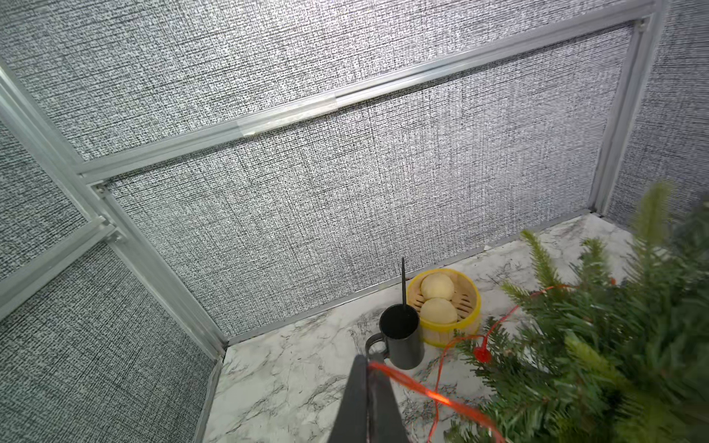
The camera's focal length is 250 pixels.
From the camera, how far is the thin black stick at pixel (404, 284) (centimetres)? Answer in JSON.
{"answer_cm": 49.8}
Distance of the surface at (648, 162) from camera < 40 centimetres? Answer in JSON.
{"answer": false}
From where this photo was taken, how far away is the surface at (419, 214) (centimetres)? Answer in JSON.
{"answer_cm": 66.8}
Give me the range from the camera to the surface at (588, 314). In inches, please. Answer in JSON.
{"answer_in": 8.0}
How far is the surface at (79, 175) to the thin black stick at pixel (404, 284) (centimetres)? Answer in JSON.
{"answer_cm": 63.1}
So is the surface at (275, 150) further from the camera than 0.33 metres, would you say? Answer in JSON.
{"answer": true}
